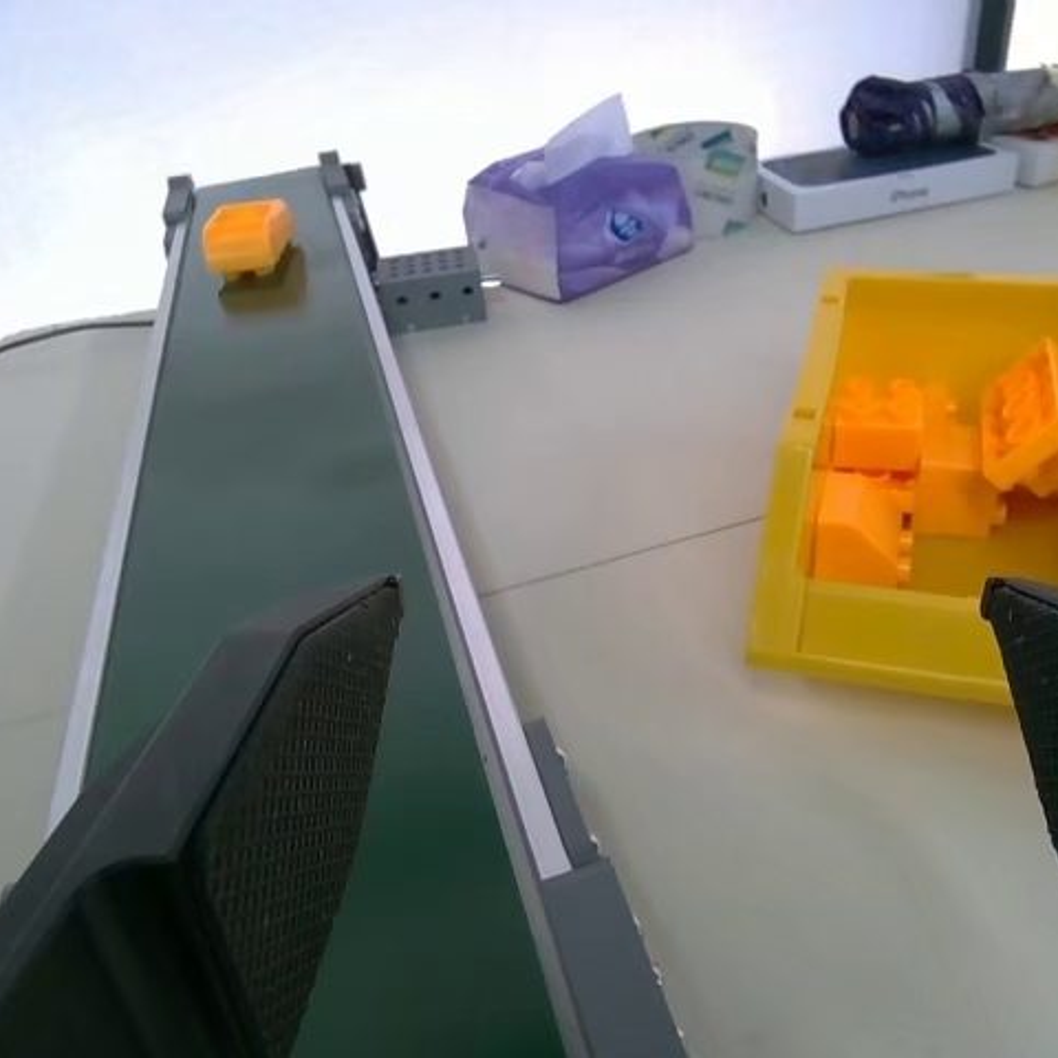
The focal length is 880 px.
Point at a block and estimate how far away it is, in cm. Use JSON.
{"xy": [245, 232], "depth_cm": 42.6}
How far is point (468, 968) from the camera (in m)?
0.141
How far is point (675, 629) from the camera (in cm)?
30.4
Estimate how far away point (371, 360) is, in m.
0.338
